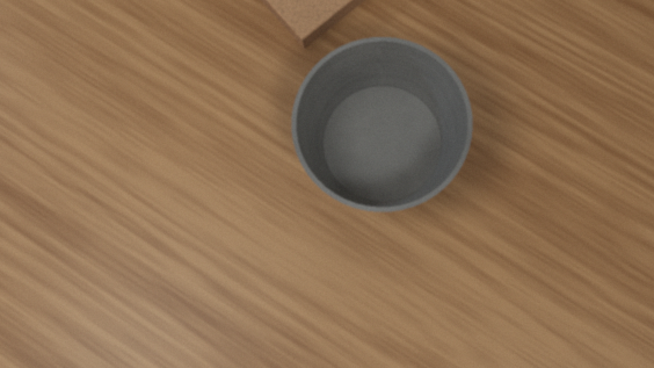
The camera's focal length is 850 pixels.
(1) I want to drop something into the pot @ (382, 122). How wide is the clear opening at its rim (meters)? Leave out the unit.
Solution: 0.112
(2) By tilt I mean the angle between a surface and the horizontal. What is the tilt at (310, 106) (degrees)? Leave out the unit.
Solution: 76
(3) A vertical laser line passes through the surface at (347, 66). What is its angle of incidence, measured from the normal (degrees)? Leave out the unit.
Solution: 76
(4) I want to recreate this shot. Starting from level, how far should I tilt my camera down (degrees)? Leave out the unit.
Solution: 78
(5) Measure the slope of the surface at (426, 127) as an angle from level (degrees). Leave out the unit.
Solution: 0
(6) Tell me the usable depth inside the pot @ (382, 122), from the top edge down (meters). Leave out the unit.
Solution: 0.054
